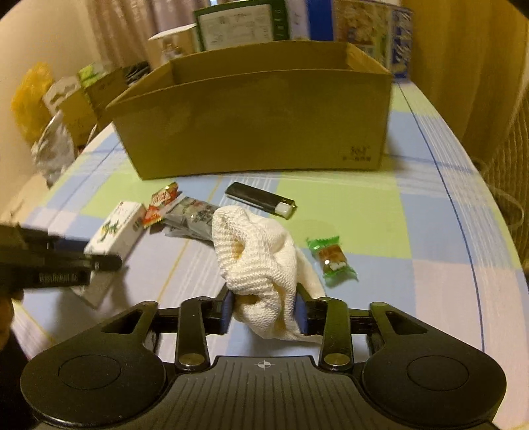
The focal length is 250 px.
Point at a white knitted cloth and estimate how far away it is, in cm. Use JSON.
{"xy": [261, 265], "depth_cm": 11.7}
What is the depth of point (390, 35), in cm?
39.5
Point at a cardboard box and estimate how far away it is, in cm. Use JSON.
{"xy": [285, 105], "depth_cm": 23.4}
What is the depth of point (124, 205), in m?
0.259
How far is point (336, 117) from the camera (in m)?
0.239
